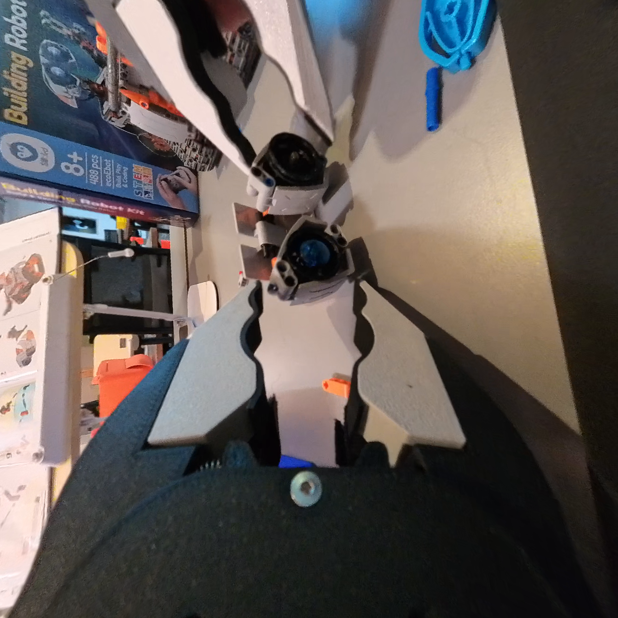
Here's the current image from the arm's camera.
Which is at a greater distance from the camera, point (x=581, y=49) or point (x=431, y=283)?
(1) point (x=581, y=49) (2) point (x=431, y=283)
2
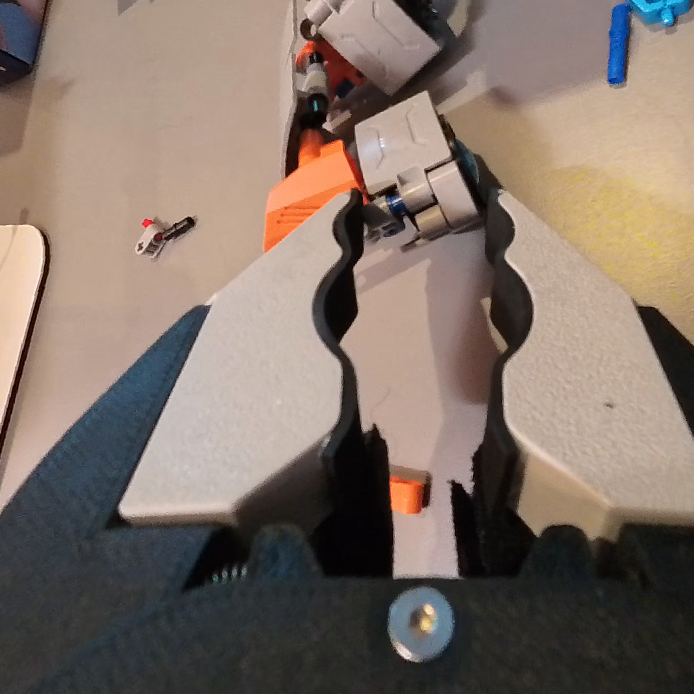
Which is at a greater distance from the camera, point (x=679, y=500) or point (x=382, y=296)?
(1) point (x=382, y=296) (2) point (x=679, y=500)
1
